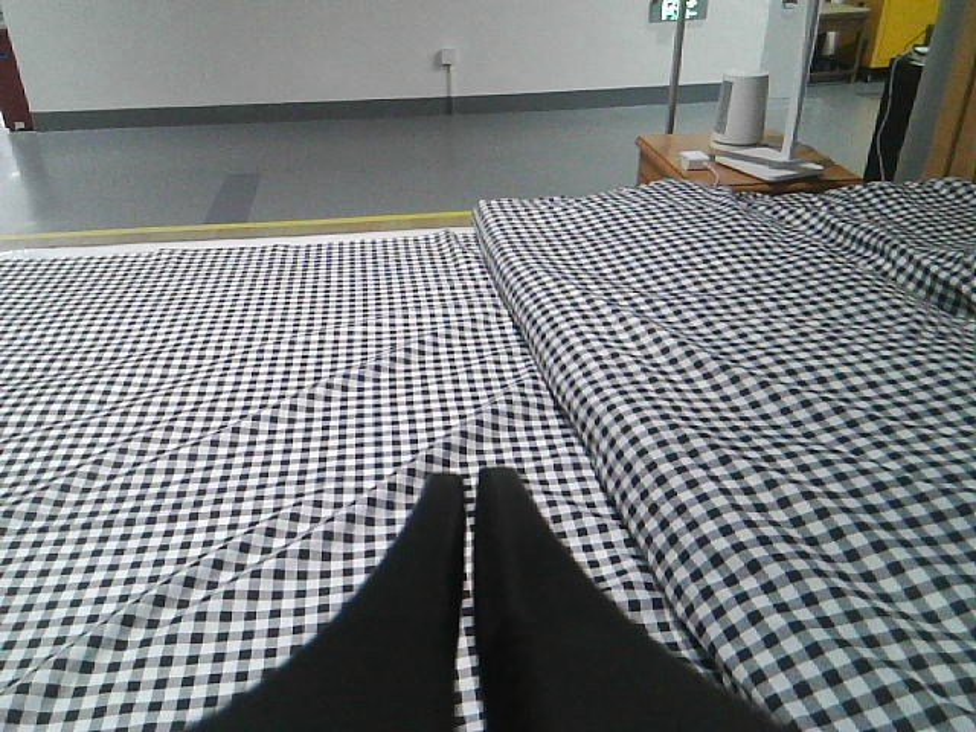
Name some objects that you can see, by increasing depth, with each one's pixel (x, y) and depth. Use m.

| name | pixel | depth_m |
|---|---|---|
| checkered tablecloth | [781, 426] | 0.753 |
| checkered tablecloth | [205, 455] | 0.865 |
| white cylindrical container | [744, 93] | 1.894 |

